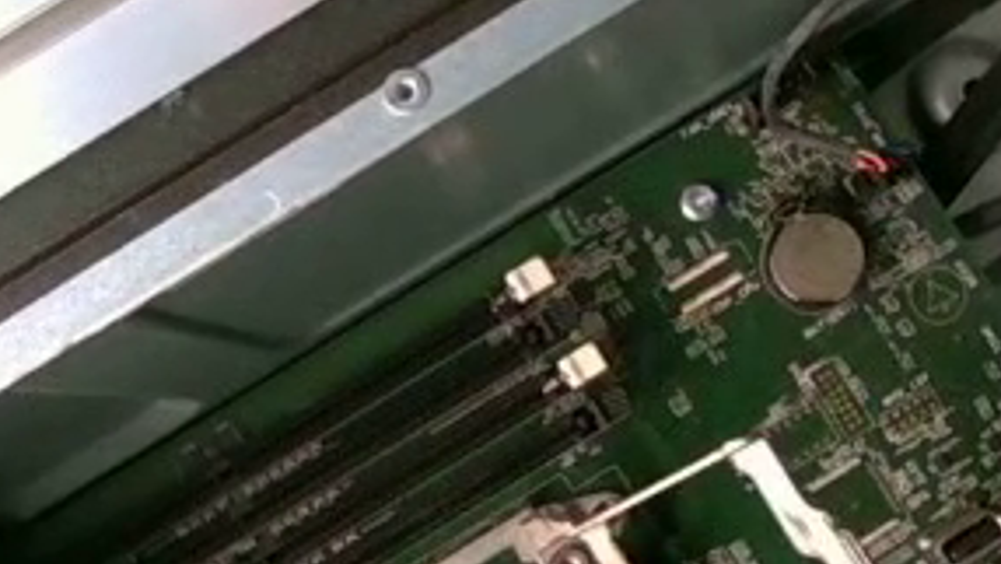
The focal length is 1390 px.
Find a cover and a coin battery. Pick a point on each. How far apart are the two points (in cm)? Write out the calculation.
Cover: at (824, 544), depth: about 29.3 cm
Coin battery: at (817, 253), depth: about 29.5 cm
Difference across the image: about 6.2 cm
Depth difference = 29.5 - 29.3 = 0.2 cm
Straight-line distance = sqrt(difference across the image^2 + depth difference^2) = sqrt(6.2^2 + 0.2^2) = 6.2 cm
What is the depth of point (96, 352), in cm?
21.1
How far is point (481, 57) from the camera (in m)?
0.15
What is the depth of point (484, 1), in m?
0.15
